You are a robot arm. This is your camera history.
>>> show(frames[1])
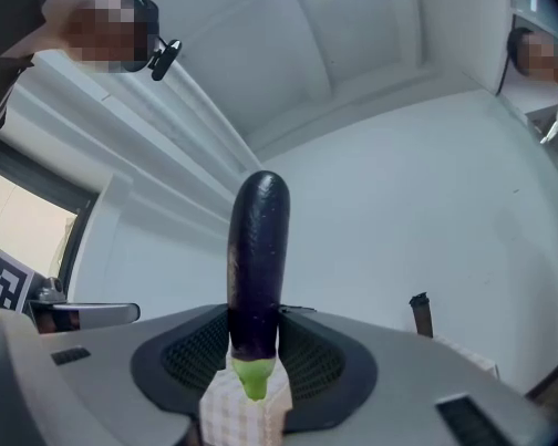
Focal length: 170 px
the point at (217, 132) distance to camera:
31 inches
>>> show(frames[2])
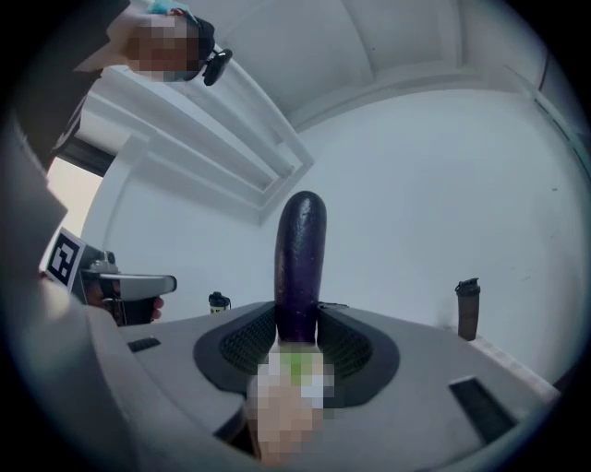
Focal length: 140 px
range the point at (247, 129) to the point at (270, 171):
21 inches
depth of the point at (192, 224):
29 inches
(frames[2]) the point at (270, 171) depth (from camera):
49 inches
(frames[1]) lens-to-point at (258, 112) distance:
82 inches
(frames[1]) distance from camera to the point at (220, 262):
51 inches
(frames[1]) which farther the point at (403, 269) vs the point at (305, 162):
the point at (305, 162)
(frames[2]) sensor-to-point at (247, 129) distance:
29 inches
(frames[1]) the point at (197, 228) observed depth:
46 inches
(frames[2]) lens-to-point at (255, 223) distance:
47 inches
